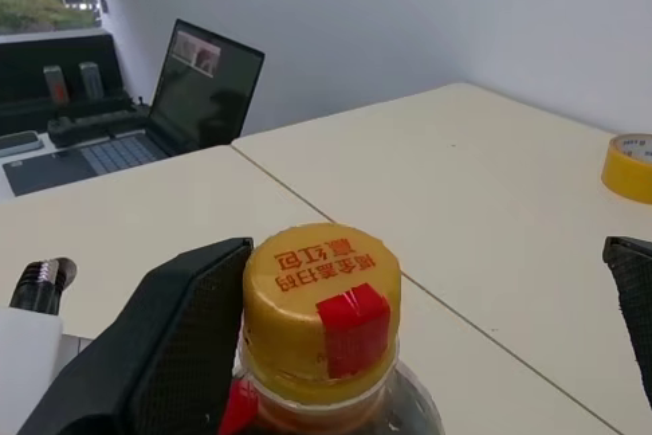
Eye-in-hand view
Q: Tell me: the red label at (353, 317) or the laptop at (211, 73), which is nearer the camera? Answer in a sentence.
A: It's the red label.
